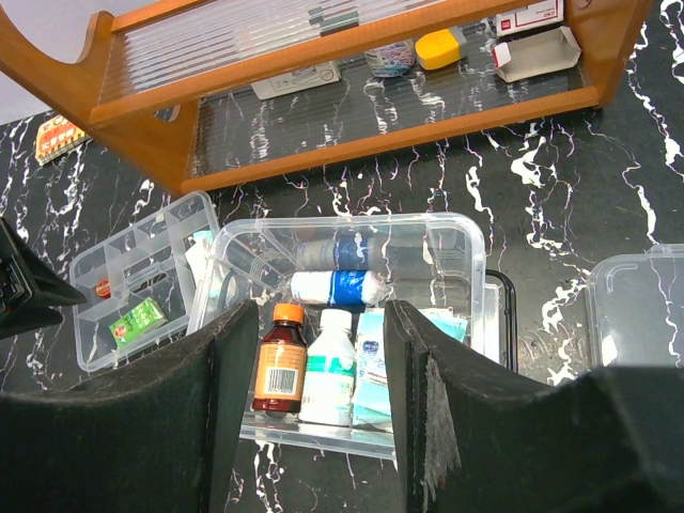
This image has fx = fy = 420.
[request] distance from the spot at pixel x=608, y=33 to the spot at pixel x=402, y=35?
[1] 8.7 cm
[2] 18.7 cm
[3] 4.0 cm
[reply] [2]
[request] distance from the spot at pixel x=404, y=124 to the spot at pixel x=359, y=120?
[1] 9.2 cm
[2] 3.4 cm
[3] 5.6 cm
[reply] [3]
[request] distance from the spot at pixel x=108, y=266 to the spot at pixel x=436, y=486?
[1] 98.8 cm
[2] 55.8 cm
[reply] [2]
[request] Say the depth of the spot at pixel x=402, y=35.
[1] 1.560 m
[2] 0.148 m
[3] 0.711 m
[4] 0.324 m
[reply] [4]
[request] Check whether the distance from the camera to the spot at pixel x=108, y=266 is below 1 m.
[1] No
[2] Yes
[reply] [2]
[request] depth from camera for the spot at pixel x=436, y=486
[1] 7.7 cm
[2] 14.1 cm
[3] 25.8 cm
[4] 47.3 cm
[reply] [1]
